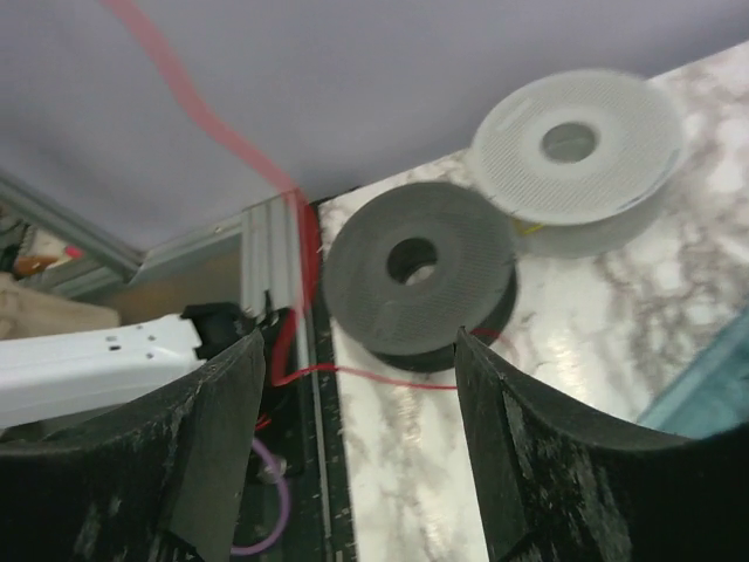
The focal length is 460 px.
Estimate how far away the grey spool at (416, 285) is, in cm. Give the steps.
Real size: about 19.1 cm
Edges: (366, 348), (485, 200)
Size in pixels = sqrt((485 - 366)^2 + (348 - 200)^2) = 190 px
Distance = focal length * real size / size in pixels = 460 * 19.1 / 190 = 46.2 cm
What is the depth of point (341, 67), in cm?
51.5
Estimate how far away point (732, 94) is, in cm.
49.6
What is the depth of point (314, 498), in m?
0.466
